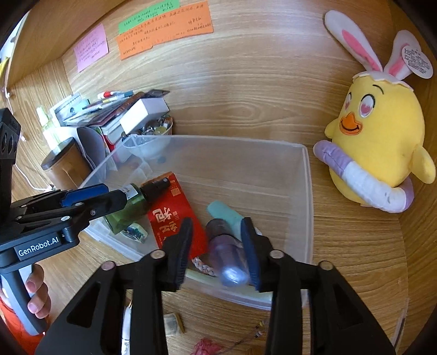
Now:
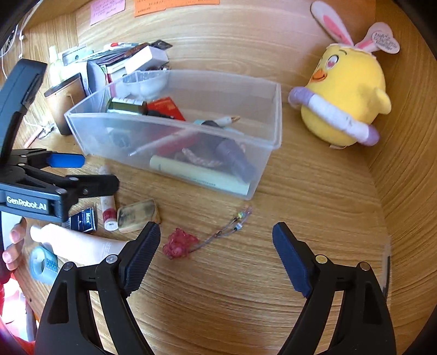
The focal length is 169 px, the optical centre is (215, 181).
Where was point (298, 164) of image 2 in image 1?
[326, 246]
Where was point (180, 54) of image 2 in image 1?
[181, 100]
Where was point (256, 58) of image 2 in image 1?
[269, 96]
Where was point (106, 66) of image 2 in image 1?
[100, 127]
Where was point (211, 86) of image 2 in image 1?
[222, 155]
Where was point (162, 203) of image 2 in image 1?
[184, 313]
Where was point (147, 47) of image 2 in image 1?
[140, 101]
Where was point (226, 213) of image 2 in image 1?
[247, 322]
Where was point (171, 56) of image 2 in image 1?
[171, 104]
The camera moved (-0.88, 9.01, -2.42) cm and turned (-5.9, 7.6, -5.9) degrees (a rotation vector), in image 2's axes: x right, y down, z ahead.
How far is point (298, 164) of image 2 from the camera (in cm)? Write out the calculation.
Same point in image 1: (326, 246)
Lens distortion: too large to triangulate
Estimated depth ~ 19.8 cm
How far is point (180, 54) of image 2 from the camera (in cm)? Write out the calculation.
Same point in image 1: (181, 100)
Lens distortion: too large to triangulate
Estimated depth ~ 29.4 cm
